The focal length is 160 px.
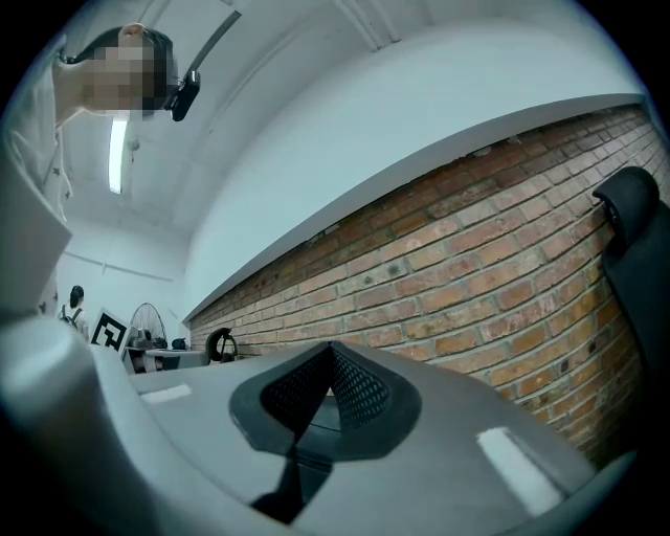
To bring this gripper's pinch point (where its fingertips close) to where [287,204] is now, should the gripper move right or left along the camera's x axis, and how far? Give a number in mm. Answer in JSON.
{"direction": "left", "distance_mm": 179}

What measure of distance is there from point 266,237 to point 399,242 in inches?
20.20

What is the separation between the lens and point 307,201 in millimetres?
518

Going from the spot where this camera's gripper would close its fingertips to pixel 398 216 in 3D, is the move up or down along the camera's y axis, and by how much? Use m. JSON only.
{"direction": "up", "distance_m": 0.211}

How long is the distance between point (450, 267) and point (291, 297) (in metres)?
0.59

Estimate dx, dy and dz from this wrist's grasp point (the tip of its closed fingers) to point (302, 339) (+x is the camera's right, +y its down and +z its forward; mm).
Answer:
(-121, 238, 476)

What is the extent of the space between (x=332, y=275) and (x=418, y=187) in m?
0.42

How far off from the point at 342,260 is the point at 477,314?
0.43m

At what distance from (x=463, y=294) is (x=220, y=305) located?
155.4 centimetres

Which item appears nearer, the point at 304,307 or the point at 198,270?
the point at 304,307

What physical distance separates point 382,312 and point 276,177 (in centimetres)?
77.1

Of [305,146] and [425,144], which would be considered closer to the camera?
[425,144]

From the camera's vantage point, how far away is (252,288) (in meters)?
0.87

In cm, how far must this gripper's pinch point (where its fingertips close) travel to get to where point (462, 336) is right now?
39.8

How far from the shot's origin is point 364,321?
46.2cm

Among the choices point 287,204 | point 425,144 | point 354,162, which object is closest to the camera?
point 425,144

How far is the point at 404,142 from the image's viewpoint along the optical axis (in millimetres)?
348

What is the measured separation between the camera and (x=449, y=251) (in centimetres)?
36.8

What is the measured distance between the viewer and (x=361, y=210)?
55.2 cm

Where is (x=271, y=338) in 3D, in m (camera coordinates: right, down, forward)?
(-0.300, 0.348, 0.686)

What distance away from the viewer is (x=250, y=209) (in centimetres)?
80.3

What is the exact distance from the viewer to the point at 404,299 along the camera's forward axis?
41.3cm

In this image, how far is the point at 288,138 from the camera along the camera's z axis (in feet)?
2.56

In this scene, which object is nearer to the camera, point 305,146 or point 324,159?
point 324,159

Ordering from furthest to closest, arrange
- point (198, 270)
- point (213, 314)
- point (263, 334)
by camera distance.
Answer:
point (198, 270), point (213, 314), point (263, 334)

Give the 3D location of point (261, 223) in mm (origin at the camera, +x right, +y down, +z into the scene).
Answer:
(-341, -196, 683)

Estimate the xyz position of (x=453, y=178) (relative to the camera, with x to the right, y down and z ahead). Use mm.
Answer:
(369, -270, 384)
